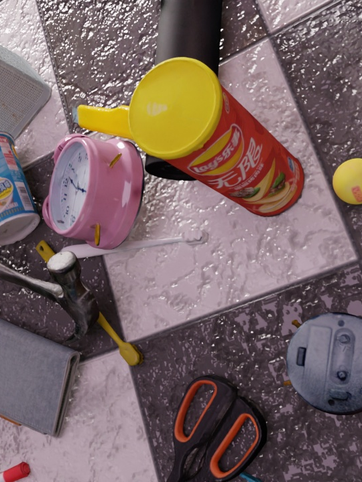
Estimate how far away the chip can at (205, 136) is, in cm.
51.0
